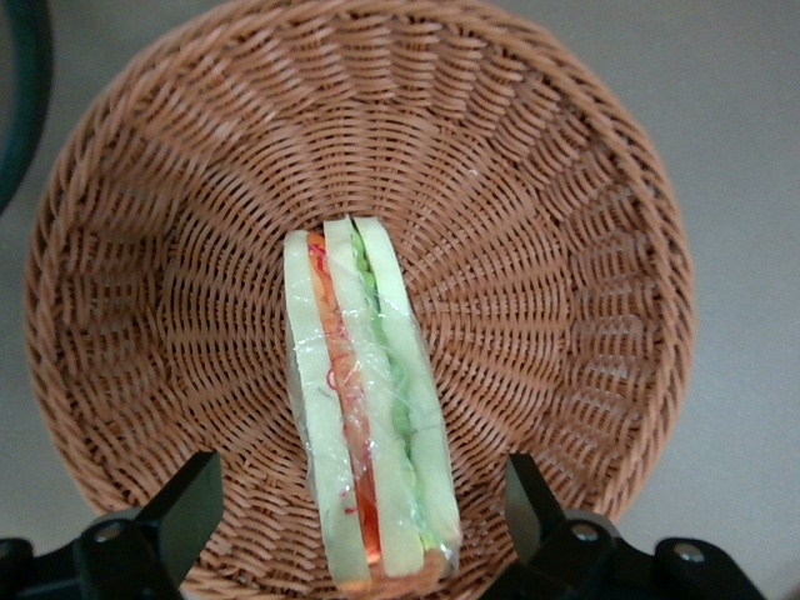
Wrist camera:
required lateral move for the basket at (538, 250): Right.
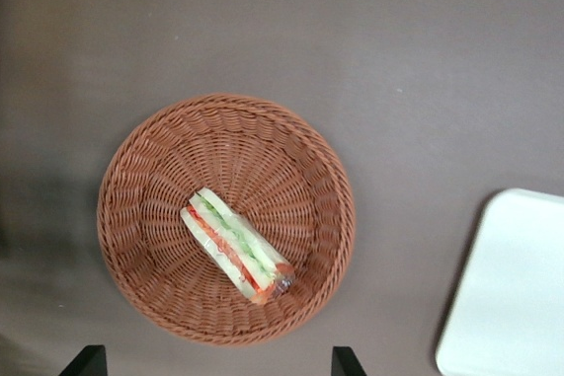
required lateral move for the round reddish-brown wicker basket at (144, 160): Left.
